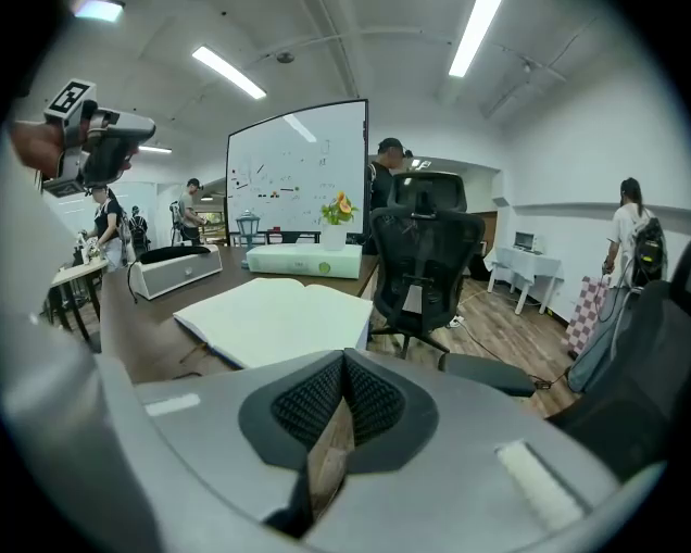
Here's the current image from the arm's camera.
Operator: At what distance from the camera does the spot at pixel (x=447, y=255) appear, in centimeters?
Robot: 69.2 cm
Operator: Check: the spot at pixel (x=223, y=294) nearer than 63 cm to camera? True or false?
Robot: true
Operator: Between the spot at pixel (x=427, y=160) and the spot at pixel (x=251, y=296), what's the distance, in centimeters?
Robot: 342.9 cm
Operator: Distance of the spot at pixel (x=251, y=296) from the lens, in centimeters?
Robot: 28.9 cm
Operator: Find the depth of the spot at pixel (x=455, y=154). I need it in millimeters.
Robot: 2117 mm
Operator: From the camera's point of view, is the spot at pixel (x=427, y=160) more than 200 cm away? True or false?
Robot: true
